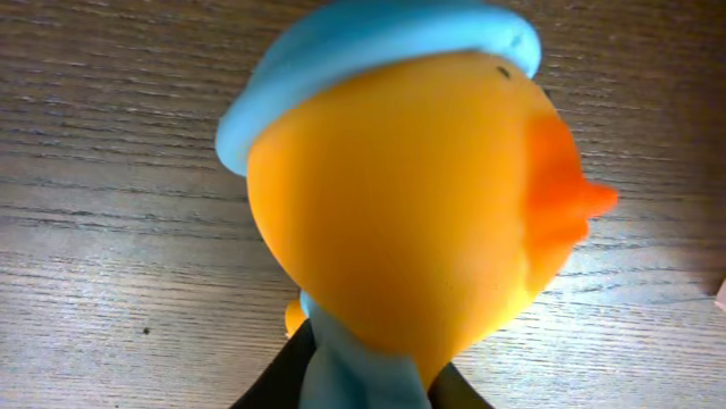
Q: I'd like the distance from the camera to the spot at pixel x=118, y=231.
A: Approximately 101 millimetres.
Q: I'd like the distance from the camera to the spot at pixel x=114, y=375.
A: Approximately 122 millimetres.
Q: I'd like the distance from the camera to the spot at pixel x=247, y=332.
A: Approximately 117 millimetres.
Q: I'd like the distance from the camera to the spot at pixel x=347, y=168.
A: Approximately 64 millimetres.
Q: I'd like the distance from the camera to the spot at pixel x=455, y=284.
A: Approximately 66 millimetres.
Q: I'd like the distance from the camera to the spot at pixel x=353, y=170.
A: Approximately 64 millimetres.
